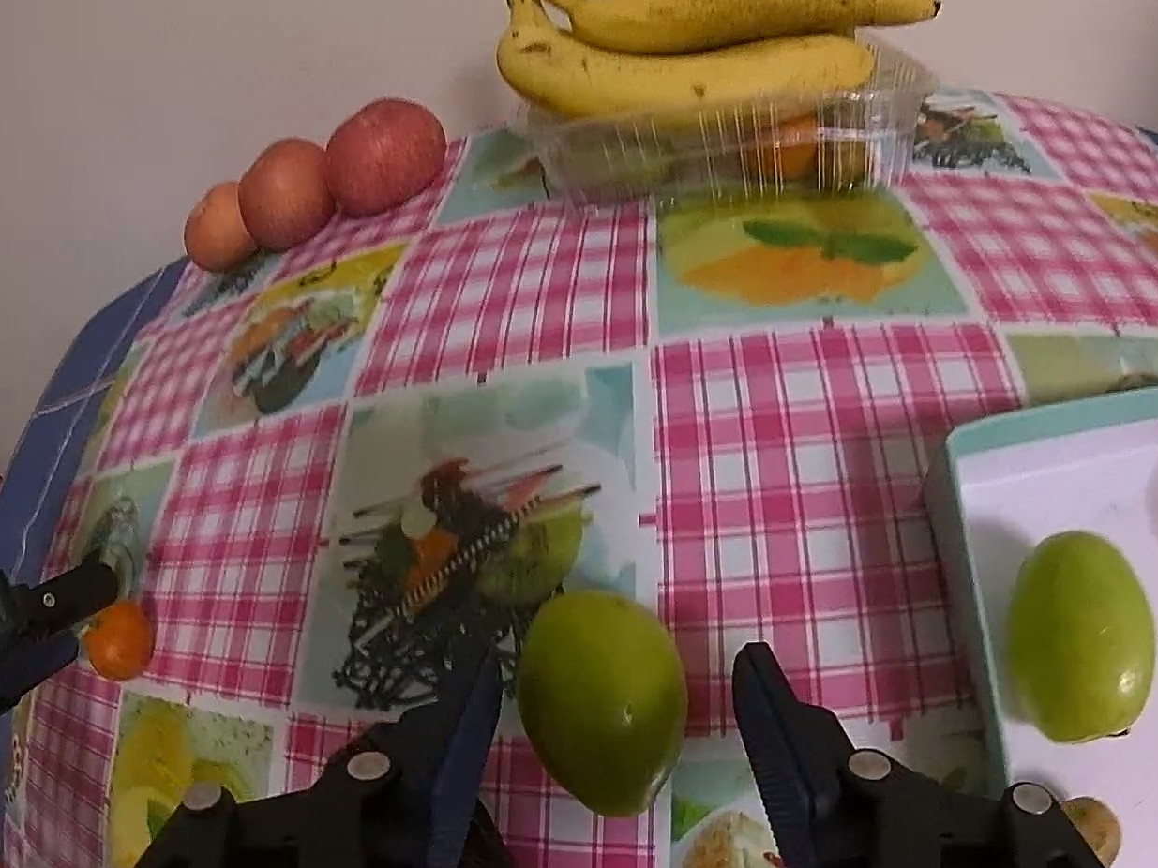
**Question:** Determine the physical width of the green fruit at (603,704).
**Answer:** Around 4cm across.

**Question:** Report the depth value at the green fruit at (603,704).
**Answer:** It's roughly 11cm from the lens.

